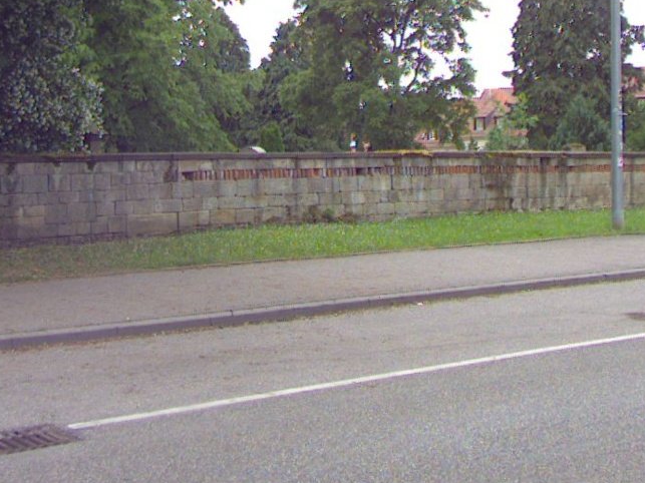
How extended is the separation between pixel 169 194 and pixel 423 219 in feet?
15.7

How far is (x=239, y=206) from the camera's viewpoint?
17276 mm

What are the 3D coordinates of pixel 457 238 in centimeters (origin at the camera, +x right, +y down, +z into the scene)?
(204, -7, 1576)

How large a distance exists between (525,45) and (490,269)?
4610 centimetres

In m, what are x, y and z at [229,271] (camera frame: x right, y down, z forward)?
(-1.12, 0.34, 11.79)

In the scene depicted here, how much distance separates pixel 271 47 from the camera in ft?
232

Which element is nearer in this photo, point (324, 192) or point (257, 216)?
point (257, 216)

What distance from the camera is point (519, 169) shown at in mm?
22283

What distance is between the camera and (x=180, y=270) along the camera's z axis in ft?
38.9

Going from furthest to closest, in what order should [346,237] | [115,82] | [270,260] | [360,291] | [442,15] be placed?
[442,15], [115,82], [346,237], [270,260], [360,291]

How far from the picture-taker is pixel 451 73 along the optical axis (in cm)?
6049

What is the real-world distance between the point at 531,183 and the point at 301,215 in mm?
7486

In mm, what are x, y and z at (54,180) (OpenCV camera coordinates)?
(-4112, -863, 14828)

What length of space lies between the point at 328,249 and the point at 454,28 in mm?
43173

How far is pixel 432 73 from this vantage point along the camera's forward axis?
61133 mm

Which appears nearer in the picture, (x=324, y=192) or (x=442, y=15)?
(x=324, y=192)

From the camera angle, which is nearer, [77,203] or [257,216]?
[77,203]

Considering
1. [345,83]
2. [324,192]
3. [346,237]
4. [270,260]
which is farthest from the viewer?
[345,83]

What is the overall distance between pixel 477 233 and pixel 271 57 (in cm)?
5597

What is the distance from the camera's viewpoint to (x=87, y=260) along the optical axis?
12.3 m

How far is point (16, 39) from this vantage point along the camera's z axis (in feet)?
45.8

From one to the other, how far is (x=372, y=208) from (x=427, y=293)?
27.2 ft

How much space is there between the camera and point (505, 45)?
5780 centimetres
